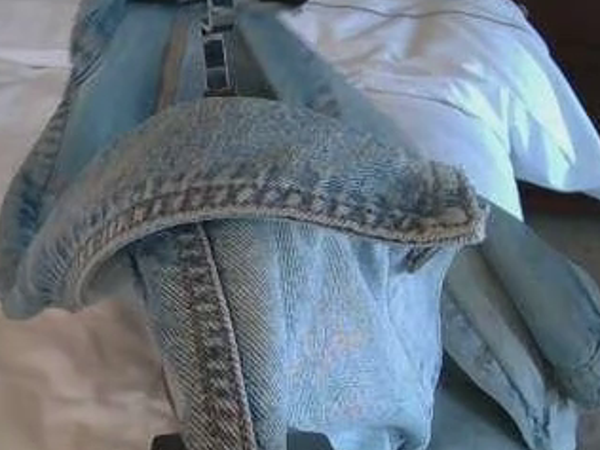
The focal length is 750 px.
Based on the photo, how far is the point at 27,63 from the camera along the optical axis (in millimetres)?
1050

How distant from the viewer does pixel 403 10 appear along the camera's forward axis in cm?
117.5

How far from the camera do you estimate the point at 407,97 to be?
3.343ft

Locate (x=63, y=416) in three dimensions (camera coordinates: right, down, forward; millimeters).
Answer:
(-185, 150, 560)

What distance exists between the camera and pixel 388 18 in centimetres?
115.0

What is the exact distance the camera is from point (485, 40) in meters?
1.105

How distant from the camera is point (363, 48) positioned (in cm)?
108.4

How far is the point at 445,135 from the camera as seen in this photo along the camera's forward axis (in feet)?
3.152

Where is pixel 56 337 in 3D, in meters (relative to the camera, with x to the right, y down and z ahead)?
(-0.213, 0.098, 0.630)

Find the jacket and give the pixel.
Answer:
(240, 289)

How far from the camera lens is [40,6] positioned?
1.105 metres
